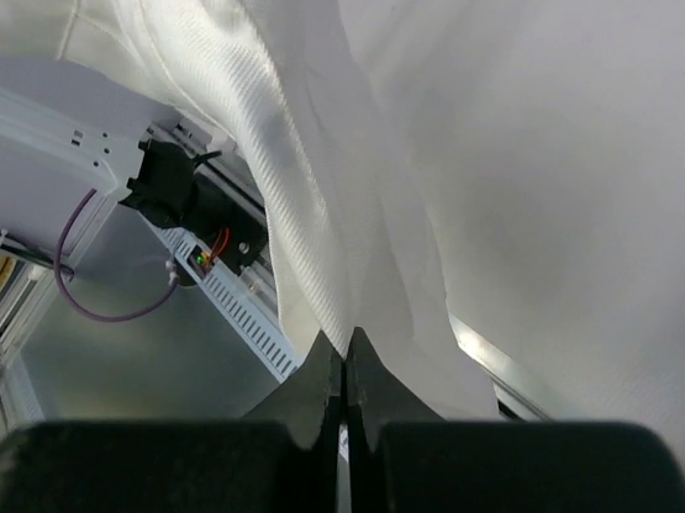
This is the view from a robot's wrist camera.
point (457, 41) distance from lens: 55.3cm
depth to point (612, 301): 38.1cm
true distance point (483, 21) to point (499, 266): 29.2cm
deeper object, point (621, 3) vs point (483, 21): point (483, 21)
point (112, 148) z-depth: 52.1cm
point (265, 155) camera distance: 13.8cm
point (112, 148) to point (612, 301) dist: 50.6cm
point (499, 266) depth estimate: 44.1cm
